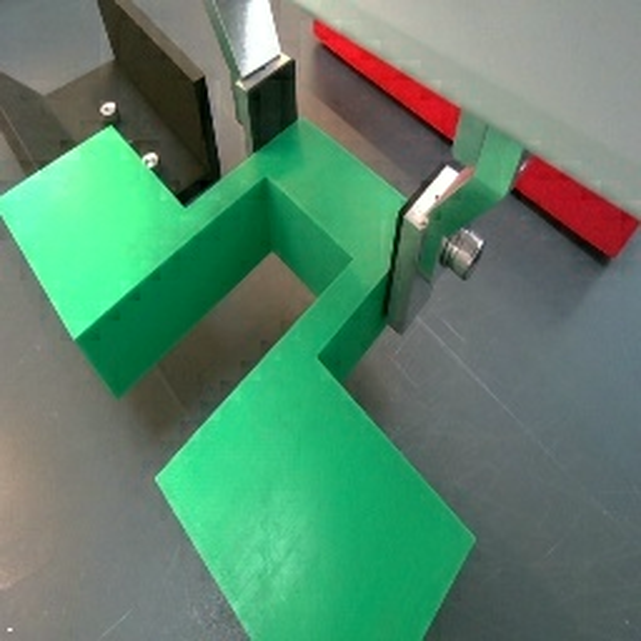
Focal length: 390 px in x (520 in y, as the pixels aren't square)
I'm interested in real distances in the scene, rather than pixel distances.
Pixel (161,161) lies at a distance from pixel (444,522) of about 8.3 in.
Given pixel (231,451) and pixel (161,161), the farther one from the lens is pixel (161,161).
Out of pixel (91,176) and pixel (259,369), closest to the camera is pixel (259,369).
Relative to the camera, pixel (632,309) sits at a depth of 7.7 in.
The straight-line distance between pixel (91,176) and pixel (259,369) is 3.7 in.
